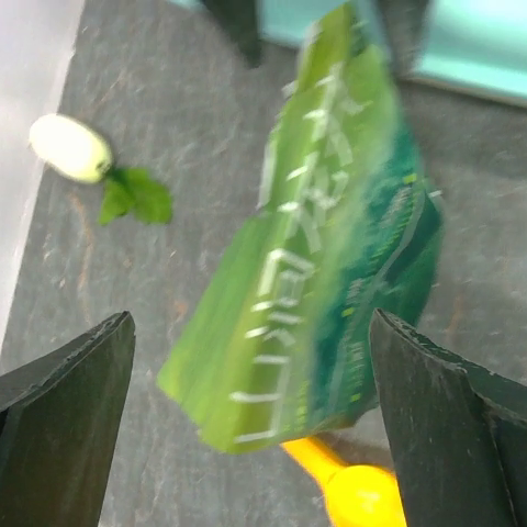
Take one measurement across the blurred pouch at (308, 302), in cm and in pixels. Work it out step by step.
Real size ≈ 20.5 cm
Edge pixels: (243, 452), (398, 97)
Apparent size = √((398 - 243)² + (452 - 97)²) = 387 px
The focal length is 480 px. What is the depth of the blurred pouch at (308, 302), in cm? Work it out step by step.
Depth = focal length · real size / apparent size = 480 · 20.5 / 387 = 25.4 cm
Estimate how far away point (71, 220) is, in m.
0.581
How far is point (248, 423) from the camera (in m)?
0.219
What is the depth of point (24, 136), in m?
0.595
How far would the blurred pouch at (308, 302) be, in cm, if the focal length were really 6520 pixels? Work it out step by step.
Depth = focal length · real size / apparent size = 6520 · 20.5 / 387 = 345.4 cm
